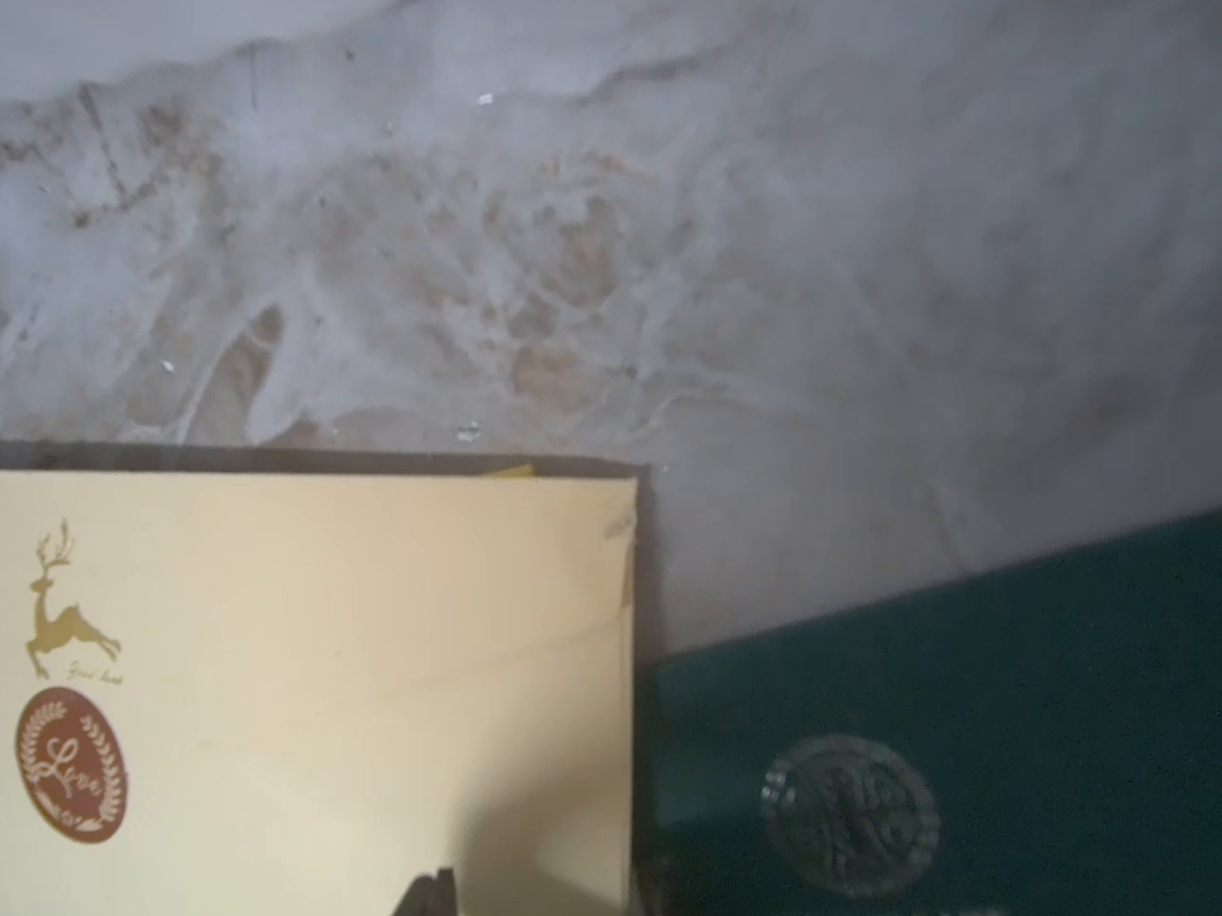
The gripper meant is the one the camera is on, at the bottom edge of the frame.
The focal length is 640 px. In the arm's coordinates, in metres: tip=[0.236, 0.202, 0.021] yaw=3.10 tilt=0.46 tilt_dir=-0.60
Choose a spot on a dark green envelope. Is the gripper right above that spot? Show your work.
Dark green envelope: at (1173, 714)
Going straight down, the gripper lands at: (546, 902)
Error right in the image ~ 0.068 m
Error up in the image ~ 0.040 m
Image right, in the arm's axes = (cos(yaw), sin(yaw)) = (cos(3.10), sin(3.10)) = (-0.999, 0.042)
Image up, in the arm's axes = (-sin(yaw), cos(yaw)) = (-0.042, -0.999)
Move = error right * image right + error up * image up = 0.068 * (-0.999, 0.042) + 0.040 * (-0.042, -0.999) = (-0.070, -0.037) m
Goal = tip + move = (0.236, 0.202) + (-0.070, -0.037) = (0.166, 0.165) m
Length of the move = sqrt((-0.070)**2 + (-0.037)**2) = 0.079 m
Lined up (within 0.02 m)? 0.079 >= 0.02, so no
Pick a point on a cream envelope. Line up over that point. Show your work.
Cream envelope: at (146, 714)
Going straight down, the gripper lands at: (546, 902)
Error right in the image ~ -0.079 m
Error up in the image ~ 0.014 m
Image right, in the arm's axes = (cos(yaw), sin(yaw)) = (cos(3.10), sin(3.10)) = (-0.999, 0.042)
Image up, in the arm's axes = (-sin(yaw), cos(yaw)) = (-0.042, -0.999)
Move = error right * image right + error up * image up = -0.079 * (-0.999, 0.042) + 0.014 * (-0.042, -0.999) = (0.078, -0.017) m
Goal = tip + move = (0.236, 0.202) + (0.078, -0.017) = (0.314, 0.185) m
Length of the move = sqrt(0.078**2 + (-0.017)**2) = 0.080 m
Lined up already (within 0.02 m)? 0.080 >= 0.02, so no
